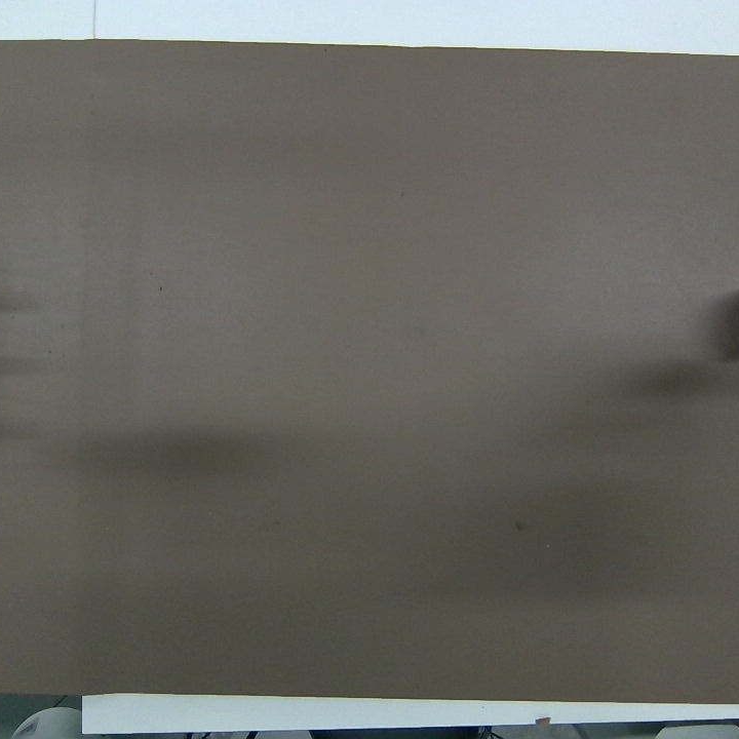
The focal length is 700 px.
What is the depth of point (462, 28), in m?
0.89
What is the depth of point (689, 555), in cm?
83.8
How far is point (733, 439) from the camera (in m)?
0.84
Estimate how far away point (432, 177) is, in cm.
87.7
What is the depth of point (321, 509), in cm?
83.8
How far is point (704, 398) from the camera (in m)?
0.85
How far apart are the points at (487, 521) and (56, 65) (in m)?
0.78
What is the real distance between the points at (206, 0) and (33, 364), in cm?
50.6
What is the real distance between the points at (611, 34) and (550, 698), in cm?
82.0
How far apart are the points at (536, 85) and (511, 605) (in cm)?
64.2
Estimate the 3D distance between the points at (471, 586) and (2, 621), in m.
0.55
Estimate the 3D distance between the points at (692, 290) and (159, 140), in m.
0.69
